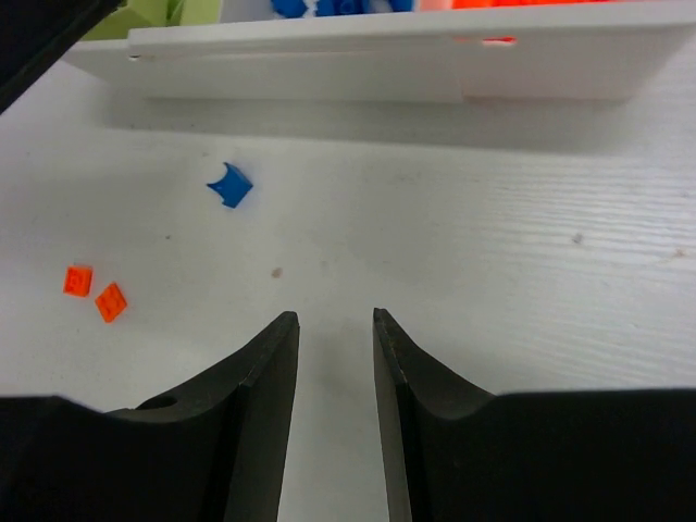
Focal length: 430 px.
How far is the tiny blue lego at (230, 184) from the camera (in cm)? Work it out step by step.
Actual size ~ 1.6 cm
Edges: (221, 196), (241, 173)
Apparent size = sqrt((241 - 221)**2 + (196 - 173)**2) = 30 px
Distance from the camera = focal length * actual size / apparent size = 430 * 1.6 / 30 = 22.9 cm
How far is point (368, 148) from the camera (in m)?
0.196
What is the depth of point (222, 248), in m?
0.218
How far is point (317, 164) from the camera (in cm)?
20.4
